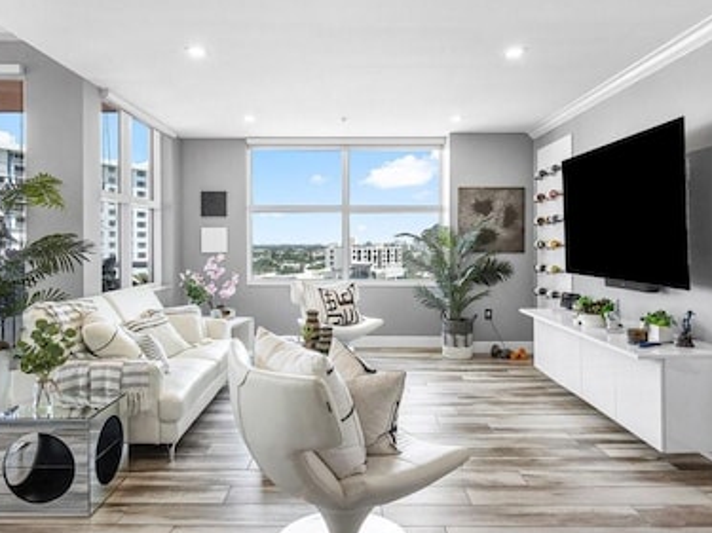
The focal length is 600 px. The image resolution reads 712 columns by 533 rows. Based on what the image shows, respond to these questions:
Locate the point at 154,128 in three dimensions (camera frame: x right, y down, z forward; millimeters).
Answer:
(-2102, -1446, 6172)

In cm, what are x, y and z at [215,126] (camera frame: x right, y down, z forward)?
(-153, -152, 645)

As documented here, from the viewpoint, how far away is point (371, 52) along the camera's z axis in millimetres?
3947

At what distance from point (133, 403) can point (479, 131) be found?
197 inches

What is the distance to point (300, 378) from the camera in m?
1.84

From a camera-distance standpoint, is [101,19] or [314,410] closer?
[314,410]

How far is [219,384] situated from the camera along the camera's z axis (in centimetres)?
447

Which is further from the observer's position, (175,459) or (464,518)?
(175,459)

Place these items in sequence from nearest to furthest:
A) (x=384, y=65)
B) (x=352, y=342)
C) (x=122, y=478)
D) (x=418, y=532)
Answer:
(x=418, y=532)
(x=122, y=478)
(x=384, y=65)
(x=352, y=342)

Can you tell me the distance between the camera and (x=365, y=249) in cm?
738

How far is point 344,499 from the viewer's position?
200 centimetres

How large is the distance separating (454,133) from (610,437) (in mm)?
3990

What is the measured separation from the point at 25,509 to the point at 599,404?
341 cm

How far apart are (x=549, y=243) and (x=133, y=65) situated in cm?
426

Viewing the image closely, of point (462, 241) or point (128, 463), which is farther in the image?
point (462, 241)

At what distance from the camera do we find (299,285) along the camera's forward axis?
6235 millimetres

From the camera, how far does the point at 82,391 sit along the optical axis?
126 inches

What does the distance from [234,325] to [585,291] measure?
317 centimetres

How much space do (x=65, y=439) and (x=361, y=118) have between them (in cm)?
428

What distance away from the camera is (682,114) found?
3.88m

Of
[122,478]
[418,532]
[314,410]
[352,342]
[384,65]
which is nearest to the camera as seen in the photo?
[314,410]

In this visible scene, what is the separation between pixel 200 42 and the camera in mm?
3729

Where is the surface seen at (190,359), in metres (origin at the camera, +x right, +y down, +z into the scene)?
(-1.18, 0.66, 4.23)
